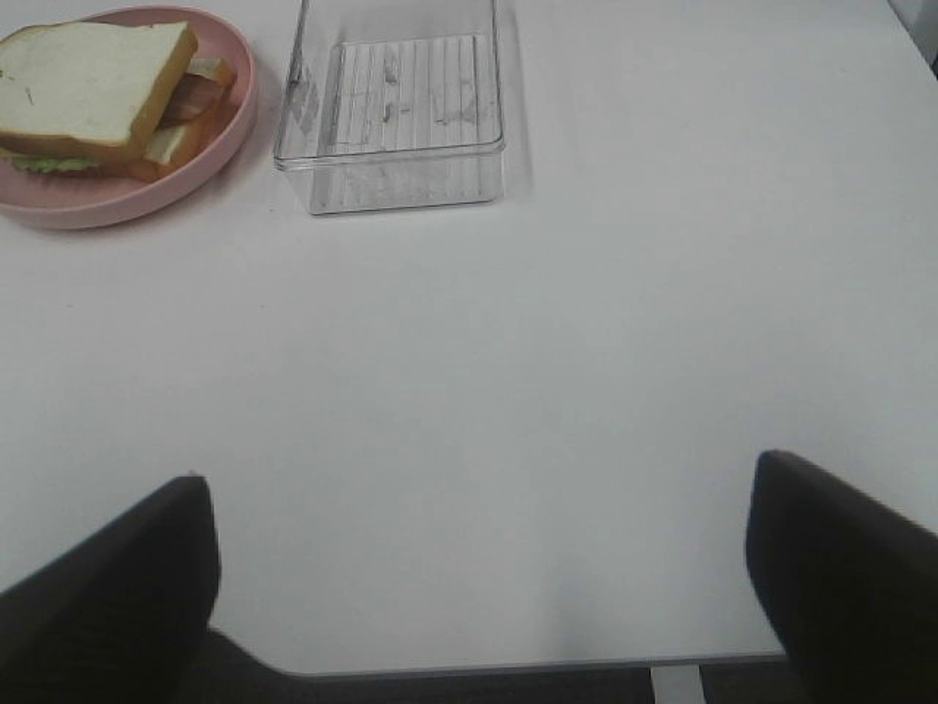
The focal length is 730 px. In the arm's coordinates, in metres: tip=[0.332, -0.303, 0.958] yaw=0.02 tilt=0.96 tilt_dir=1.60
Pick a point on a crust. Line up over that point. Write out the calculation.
Crust: pixel (109, 153)
Where the gripper would land: (469, 701)
Error right in the picture ≈ -0.211 m
Error up in the picture ≈ 0.294 m
Picture right, in the arm's axes = (cos(yaw), sin(yaw)) = (cos(0.02), sin(0.02)) = (1.000, 0.020)
Picture up, in the arm's axes = (-sin(yaw), cos(yaw)) = (-0.020, 1.000)
Move = error right * picture right + error up * picture up = -0.211 * (1.000, 0.020) + 0.294 * (-0.020, 1.000) = (-0.217, 0.290) m
New position = tip + move = (0.332, -0.303) + (-0.217, 0.290) = (0.115, -0.013) m
Distance to move = sqrt((-0.217)^2 + 0.290^2) = 0.362 m
Lined up already (within 0.02 m)? 0.362 >= 0.02, so no
